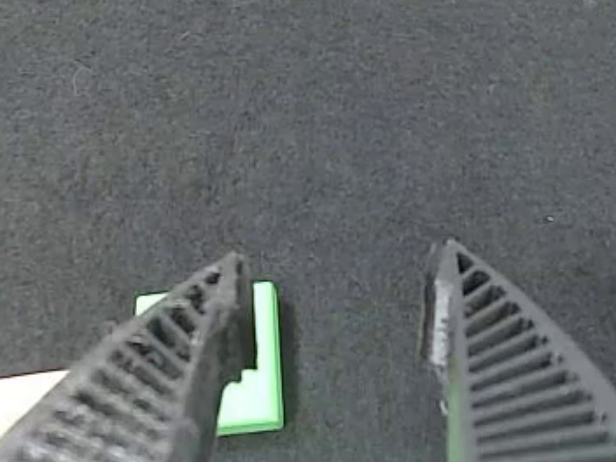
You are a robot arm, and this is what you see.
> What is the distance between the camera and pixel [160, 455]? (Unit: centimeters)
That's 9.0cm.
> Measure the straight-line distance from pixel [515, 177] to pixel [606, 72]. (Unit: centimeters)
Roughly 4.7cm in a straight line.
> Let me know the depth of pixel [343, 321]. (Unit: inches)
Roughly 8.2in from the viewpoint.
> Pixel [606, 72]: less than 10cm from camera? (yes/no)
no
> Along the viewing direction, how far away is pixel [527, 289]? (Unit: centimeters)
Roughly 20.8cm.
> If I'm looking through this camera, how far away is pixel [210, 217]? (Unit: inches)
Looks like 8.8in.
